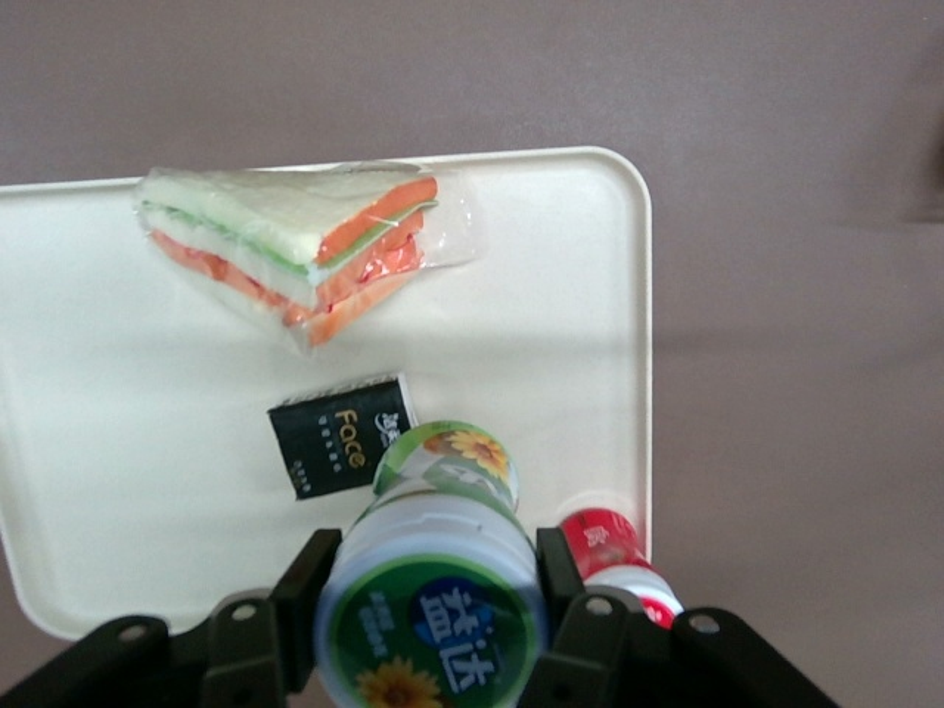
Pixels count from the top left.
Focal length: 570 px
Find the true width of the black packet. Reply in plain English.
For the black packet, the width is 2.9 inches.
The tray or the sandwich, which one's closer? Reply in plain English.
Between the sandwich and the tray, the one closer to the camera is the sandwich.
